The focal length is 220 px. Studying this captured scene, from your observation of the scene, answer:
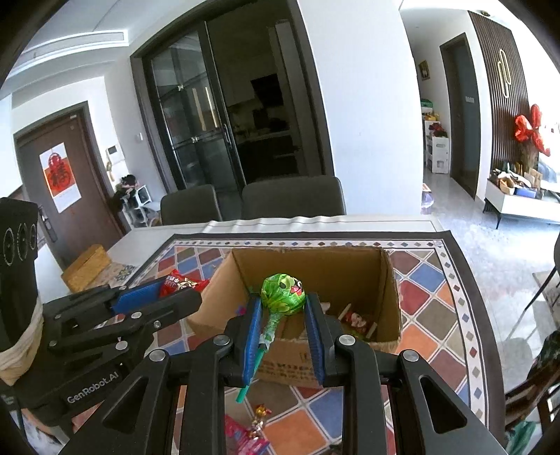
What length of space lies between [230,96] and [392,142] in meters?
2.97

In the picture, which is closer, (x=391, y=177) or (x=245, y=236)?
(x=245, y=236)

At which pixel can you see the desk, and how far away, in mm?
[438, 291], 336 mm

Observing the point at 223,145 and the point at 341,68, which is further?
the point at 223,145

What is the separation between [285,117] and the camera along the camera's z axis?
2.99m

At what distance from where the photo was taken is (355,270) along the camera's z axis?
290mm

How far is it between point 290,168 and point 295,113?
1959mm

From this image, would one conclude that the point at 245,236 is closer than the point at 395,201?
Yes

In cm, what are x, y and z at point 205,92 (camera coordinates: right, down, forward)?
(-59.9, -115.1, 130.4)

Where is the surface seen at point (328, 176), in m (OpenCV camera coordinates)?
(0.149, -0.211, 0.677)

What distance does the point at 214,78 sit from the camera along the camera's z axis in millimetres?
1202

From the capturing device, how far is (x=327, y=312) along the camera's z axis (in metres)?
0.35

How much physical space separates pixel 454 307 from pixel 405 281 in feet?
0.40

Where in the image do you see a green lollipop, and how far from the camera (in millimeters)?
(284,291), 113 millimeters

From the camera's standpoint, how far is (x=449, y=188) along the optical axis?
7.212ft

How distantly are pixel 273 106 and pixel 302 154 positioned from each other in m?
2.05

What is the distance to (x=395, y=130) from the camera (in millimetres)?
1032

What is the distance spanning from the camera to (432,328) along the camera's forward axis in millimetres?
279

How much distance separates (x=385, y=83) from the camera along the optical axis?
879 millimetres
